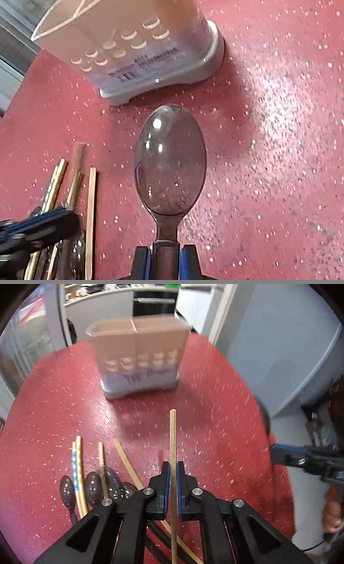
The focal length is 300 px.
the dark translucent plastic spoon at (169, 160) / the beige two-compartment utensil holder at (123, 16) distance = 6.5 inches
the surface at (339, 16) / the surface at (295, 46) distance = 2.4 inches
the surface at (119, 198) / the surface at (213, 120) distance = 4.4 inches
